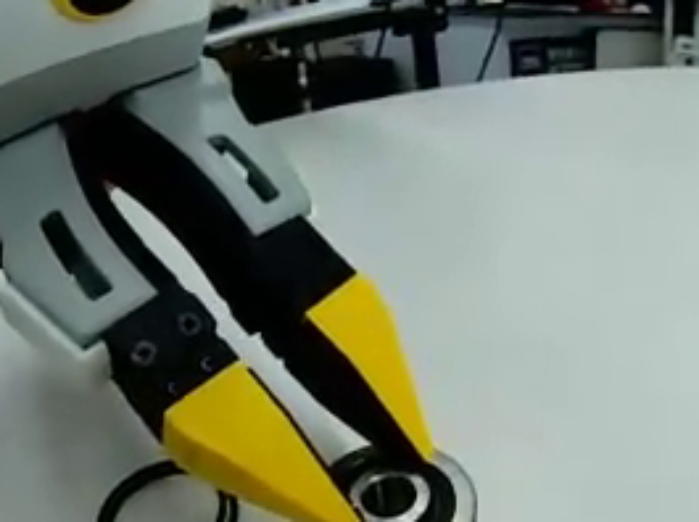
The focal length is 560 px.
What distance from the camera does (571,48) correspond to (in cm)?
192.2

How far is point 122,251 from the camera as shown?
119 millimetres

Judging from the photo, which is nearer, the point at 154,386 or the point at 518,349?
the point at 154,386

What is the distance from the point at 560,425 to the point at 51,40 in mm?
173

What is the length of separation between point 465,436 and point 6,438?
177 millimetres

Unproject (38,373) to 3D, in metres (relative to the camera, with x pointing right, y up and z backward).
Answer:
(-0.143, -0.048, -0.223)

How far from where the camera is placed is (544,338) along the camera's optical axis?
203 millimetres

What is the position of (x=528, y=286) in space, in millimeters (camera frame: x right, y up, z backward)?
(79, -11, -237)

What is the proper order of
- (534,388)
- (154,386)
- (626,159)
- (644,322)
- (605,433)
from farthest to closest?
1. (626,159)
2. (644,322)
3. (534,388)
4. (605,433)
5. (154,386)

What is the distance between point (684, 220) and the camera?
281 millimetres

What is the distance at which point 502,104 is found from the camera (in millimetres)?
548

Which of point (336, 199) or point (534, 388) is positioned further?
point (336, 199)

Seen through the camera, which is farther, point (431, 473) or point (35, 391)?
point (35, 391)

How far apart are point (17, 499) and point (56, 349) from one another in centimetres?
9.8

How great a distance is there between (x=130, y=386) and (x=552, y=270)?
19.8 centimetres

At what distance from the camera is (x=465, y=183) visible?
0.351 meters

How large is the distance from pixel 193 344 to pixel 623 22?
2310 millimetres

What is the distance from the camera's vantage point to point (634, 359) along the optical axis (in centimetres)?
18.4

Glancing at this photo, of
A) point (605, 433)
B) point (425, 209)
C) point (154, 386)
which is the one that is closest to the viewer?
point (154, 386)

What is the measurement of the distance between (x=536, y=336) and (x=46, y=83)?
0.184m

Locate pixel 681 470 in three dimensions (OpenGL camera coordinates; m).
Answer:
(0.099, -0.062, -0.137)

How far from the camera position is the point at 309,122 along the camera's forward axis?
549 mm

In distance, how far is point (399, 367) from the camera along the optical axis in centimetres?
13.4
